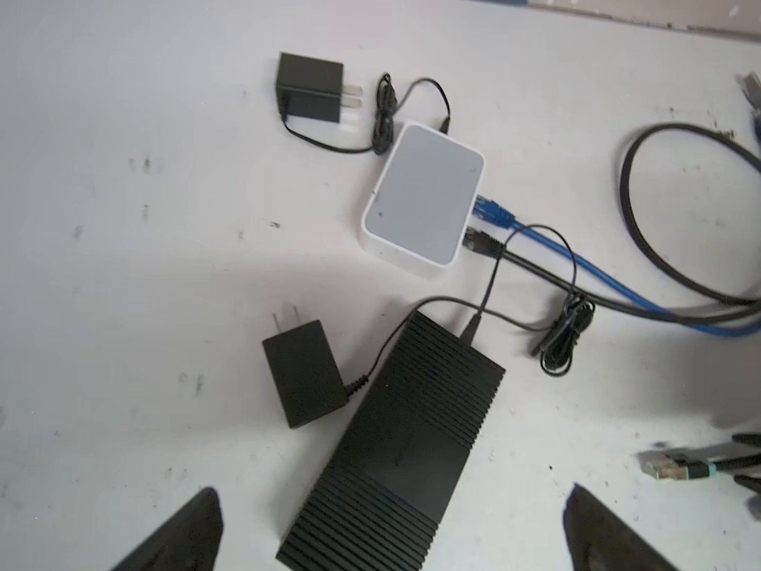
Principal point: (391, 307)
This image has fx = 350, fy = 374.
Input: Please provide the camera-relative position of the black switch as an (x, y, z) triple in centimeters, using the convention x right, y down, z forward.
Output: 2.5, 4.6, 20.4
Input: In centimeters, what is the displacement from the camera's optical center to the power adapter? Use the axes x right, y down, z forward.
Output: -4.8, 3.6, 19.8
